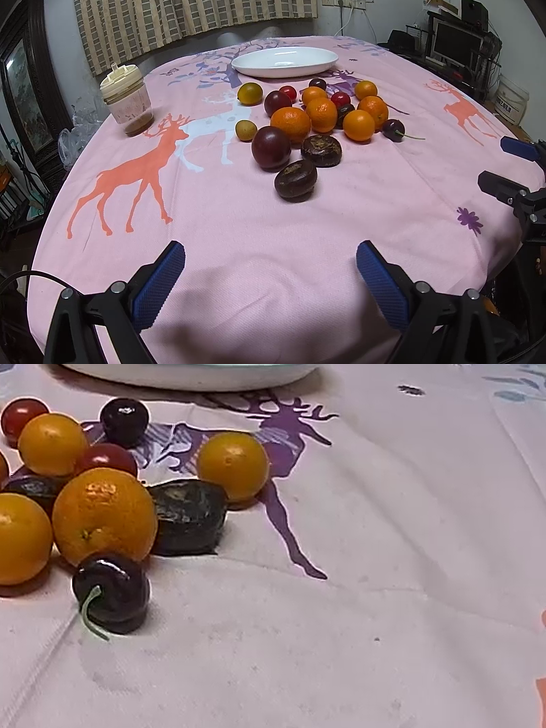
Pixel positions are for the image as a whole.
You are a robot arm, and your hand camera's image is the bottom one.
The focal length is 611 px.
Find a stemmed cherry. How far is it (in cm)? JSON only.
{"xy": [109, 591], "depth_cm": 22.1}
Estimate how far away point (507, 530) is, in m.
0.32
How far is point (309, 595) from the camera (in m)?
0.26
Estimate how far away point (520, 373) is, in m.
0.58
